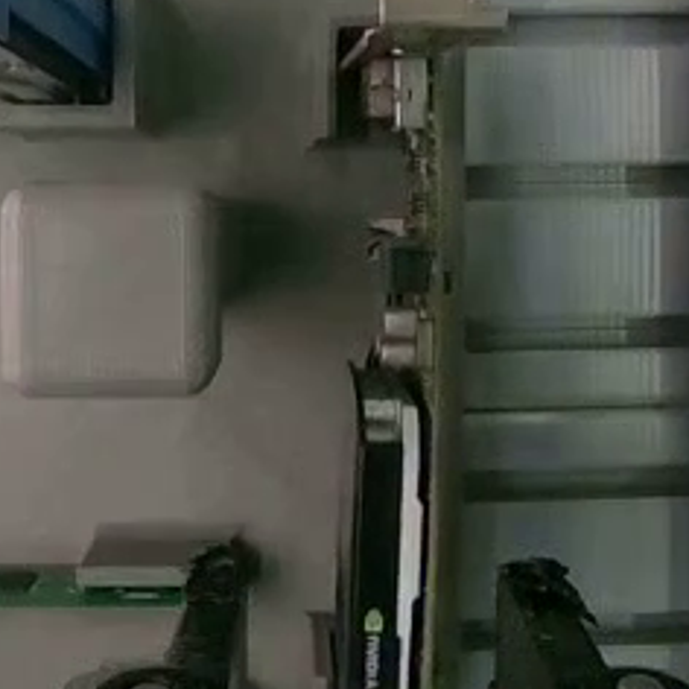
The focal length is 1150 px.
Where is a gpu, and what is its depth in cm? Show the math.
Pixel: (383, 503)
Edges: (338, 594), (429, 598)
Size in the image = sqrt((429 - 338)^2 + (598 - 594)^2) = 91 px
True size: about 1.7 cm
Depth = focal length * true size / size in the image = 1150 * 1.7 / 91 = 21.5 cm
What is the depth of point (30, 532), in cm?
29.4
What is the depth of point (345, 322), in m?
0.295
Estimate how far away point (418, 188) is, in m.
0.235
